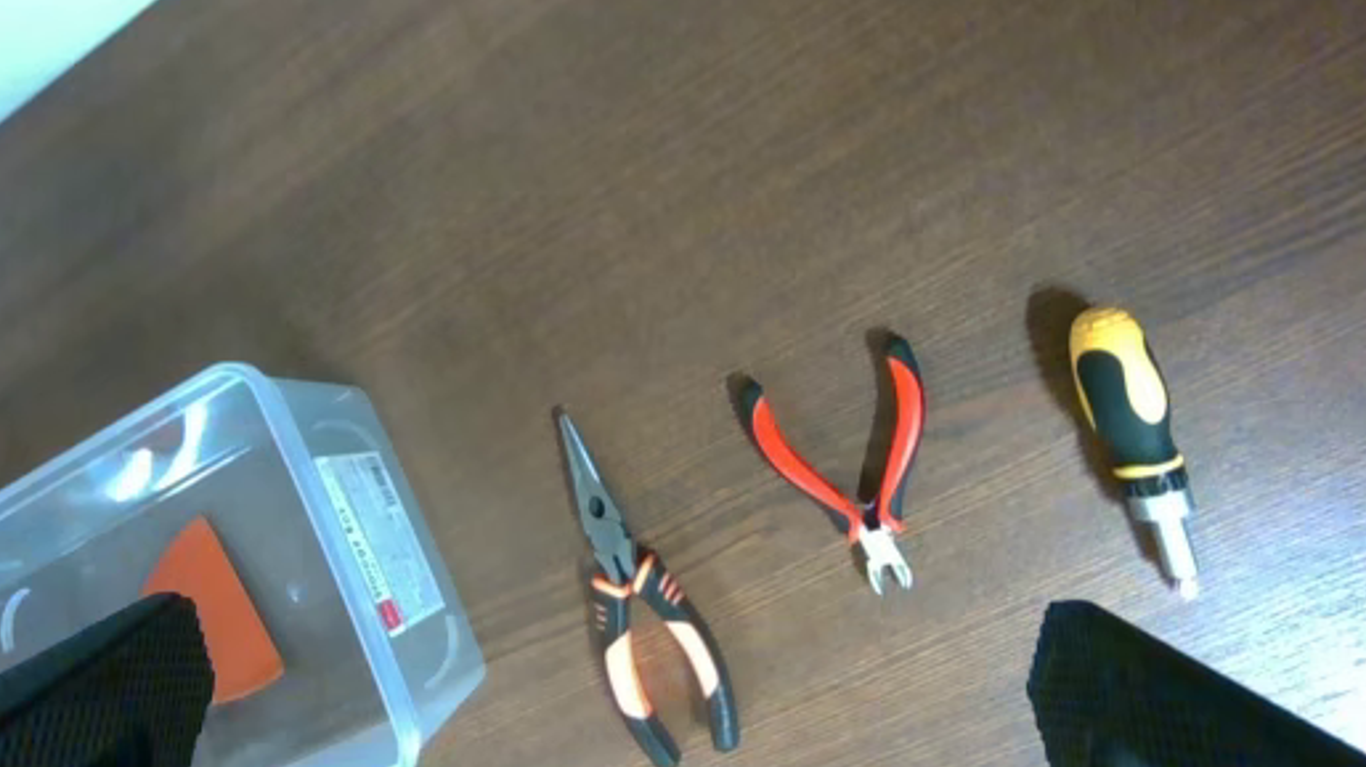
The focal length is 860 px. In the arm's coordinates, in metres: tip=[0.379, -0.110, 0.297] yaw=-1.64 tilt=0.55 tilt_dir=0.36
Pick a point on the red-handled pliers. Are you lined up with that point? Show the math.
Red-handled pliers: pixel (871, 524)
Where the gripper would land: (788, 451)
Offset right in the image ≈ 0.035 m
Offset up in the image ≈ -0.031 m
Image right, in the arm's axes = (cos(yaw), sin(yaw)) = (cos(-1.64), sin(-1.64)) = (-0.069, -0.998)
Image up, in the arm's axes = (-sin(yaw), cos(yaw)) = (0.998, -0.069)
Move = offset right × image right + offset up × image up = 0.035 × (-0.069, -0.998) + (-0.031) × (0.998, -0.069) = (-0.033, -0.033) m
Goal = tip + move = (0.379, -0.110) + (-0.033, -0.033) = (0.346, -0.143) m
Distance to move = √((-0.033)² + (-0.033)²) = 0.047 m
Lined up (within 0.02 m)? 0.047 ≥ 0.02, so no
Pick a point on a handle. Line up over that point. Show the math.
Handle: pixel (1117, 378)
Where the gripper would land: (788, 451)
Offset right in the image ≈ 0.127 m
Offset up in the image ≈ 0.033 m
Image right, in the arm's axes = (cos(yaw), sin(yaw)) = (cos(-1.64), sin(-1.64)) = (-0.069, -0.998)
Image up, in the arm's axes = (-sin(yaw), cos(yaw)) = (0.998, -0.069)
Move = offset right × image right + offset up × image up = 0.127 × (-0.069, -0.998) + 0.033 × (0.998, -0.069) = (0.024, -0.129) m
Goal = tip + move = (0.379, -0.110) + (0.024, -0.129) = (0.403, -0.239) m
Distance to move = √(0.024² + (-0.129)²) = 0.131 m
Lined up before moving (within 0.02 m)? 0.131 ≥ 0.02, so no
